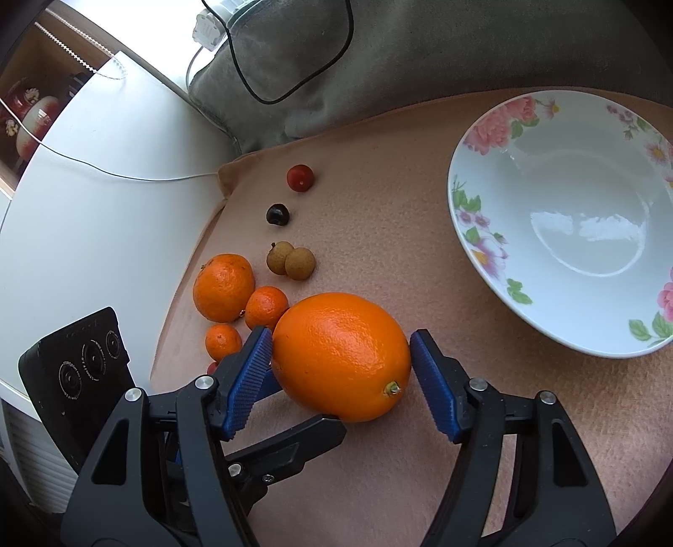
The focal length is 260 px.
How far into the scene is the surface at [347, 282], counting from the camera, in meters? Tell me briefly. In this image, the depth of the surface at [347, 282] is roughly 0.186m.
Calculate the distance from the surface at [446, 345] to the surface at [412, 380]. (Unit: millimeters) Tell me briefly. The vector from the surface at [446, 345] to the surface at [412, 380] has a length of 26mm.
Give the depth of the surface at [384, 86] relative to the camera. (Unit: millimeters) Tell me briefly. The depth of the surface at [384, 86] is 193mm.
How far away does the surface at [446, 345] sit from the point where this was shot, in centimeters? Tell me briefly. The surface at [446, 345] sits 12.5cm from the camera.
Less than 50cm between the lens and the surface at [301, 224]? Yes.
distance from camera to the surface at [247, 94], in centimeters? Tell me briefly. Measured from the camera, the surface at [247, 94] is 28.7cm away.
